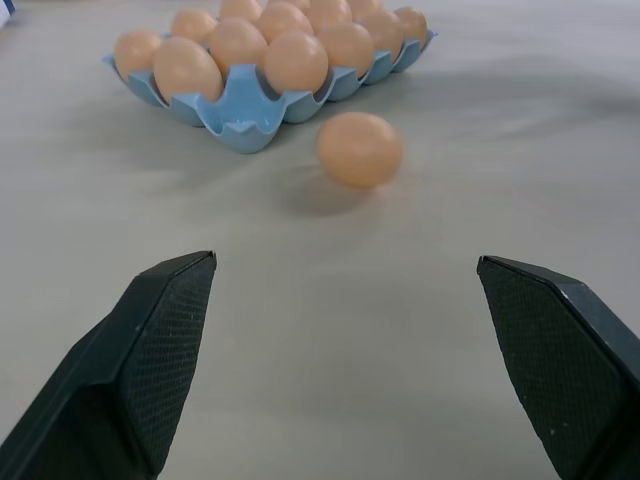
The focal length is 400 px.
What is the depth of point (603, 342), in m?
0.06
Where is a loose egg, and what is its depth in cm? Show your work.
Location: (360, 148)
Opposite edges: (317, 151), (403, 151)
Apparent size = 403 - 317 = 86 px
Actual size ≈ 4.6 cm
Depth = focal length · actual size / apparent size = 400 · 4.6 / 86 = 21.4 cm
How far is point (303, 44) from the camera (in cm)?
23.9
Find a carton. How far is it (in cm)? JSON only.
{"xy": [240, 110], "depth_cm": 24.3}
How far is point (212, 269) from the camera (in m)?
0.10
